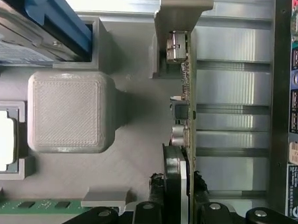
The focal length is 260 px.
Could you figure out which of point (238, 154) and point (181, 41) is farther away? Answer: point (238, 154)
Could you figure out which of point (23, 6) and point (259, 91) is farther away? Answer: point (259, 91)
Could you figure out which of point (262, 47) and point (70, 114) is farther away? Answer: point (262, 47)
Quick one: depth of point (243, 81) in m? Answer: 0.233
